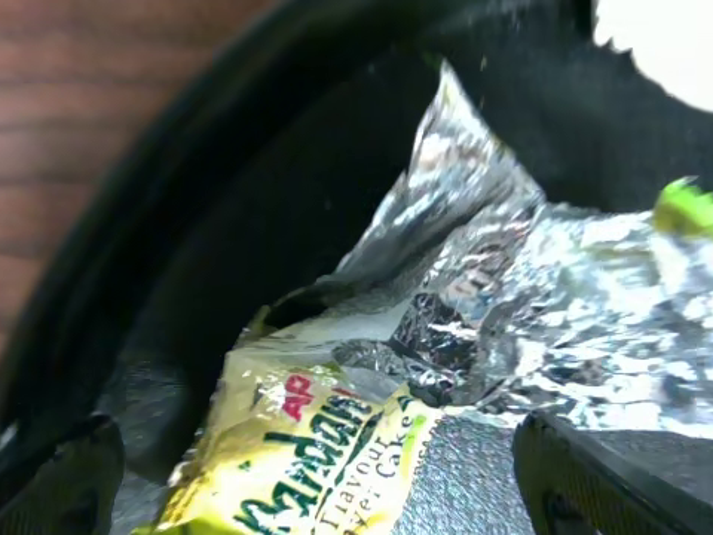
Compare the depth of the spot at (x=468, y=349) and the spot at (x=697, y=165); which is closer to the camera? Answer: The spot at (x=468, y=349).
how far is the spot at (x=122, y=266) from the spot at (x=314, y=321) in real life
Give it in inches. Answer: About 1.7 inches.
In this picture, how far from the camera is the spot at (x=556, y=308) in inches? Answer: About 3.9 inches.
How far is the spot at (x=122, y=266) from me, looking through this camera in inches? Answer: About 4.0 inches.
